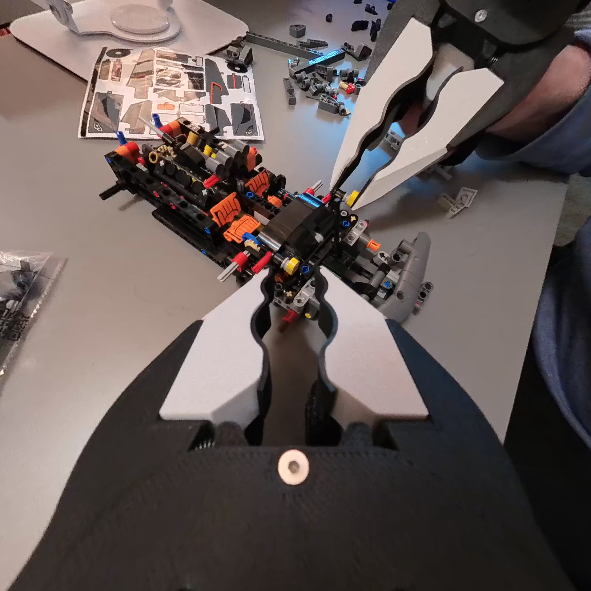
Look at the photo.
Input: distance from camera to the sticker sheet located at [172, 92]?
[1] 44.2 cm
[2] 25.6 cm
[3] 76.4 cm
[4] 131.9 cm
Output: 2
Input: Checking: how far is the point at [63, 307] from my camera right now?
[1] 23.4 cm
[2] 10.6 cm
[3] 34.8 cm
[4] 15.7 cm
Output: 4
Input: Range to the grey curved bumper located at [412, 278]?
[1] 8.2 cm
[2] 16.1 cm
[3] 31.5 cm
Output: 2
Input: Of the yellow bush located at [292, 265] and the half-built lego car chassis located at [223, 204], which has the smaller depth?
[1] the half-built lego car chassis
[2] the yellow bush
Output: 2
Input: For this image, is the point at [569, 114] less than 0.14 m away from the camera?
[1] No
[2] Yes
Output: 1
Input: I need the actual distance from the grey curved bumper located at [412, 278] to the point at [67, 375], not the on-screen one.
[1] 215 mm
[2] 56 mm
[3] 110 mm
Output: 1
